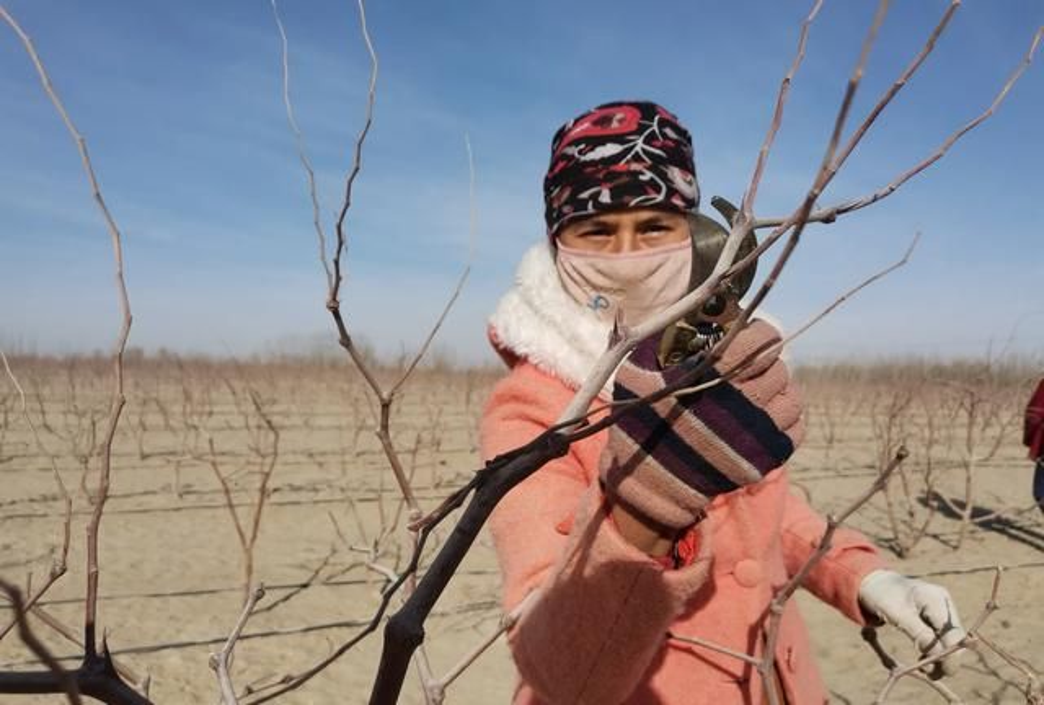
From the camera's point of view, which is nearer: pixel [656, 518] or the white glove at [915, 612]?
pixel [656, 518]

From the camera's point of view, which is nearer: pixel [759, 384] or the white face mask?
pixel [759, 384]

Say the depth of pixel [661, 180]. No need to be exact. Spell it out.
one hundred nineteen centimetres

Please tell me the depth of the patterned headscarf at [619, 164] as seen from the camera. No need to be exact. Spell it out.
one hundred twenty centimetres

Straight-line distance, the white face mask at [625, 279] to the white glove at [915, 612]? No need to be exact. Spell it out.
fifty centimetres

